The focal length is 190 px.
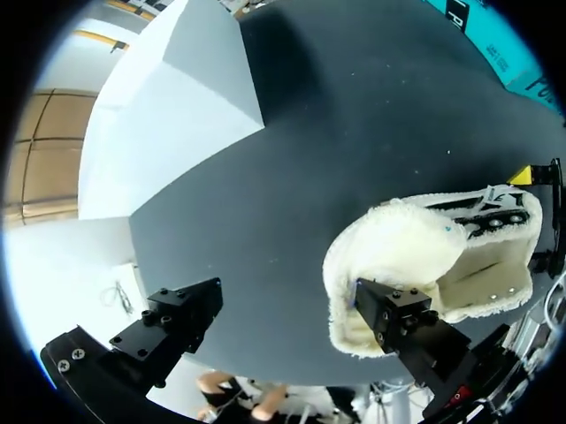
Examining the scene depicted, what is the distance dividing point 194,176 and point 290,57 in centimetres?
20.6

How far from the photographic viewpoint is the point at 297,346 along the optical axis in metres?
0.200

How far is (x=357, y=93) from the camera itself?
15.6 cm

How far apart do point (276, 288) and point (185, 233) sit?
0.512 feet

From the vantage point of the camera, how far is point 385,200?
0.159 metres

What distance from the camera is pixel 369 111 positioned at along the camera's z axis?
0.508 ft

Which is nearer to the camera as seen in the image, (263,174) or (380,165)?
(380,165)

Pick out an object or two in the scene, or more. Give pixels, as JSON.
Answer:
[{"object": "shoe", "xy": [416, 266]}]

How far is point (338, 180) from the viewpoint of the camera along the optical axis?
0.172 metres

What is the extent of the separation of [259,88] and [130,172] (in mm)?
188

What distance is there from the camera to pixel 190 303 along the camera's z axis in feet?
0.230

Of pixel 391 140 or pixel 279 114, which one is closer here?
pixel 391 140

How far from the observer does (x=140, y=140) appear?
0.382ft

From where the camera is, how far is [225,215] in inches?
8.57

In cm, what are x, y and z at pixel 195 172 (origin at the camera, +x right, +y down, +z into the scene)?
(-12.7, -6.1, 23.0)

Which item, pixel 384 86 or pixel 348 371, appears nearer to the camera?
pixel 384 86

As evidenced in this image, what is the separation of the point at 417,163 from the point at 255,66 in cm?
23.4

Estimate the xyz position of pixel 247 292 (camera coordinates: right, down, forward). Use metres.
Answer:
(-0.051, 0.095, 0.217)
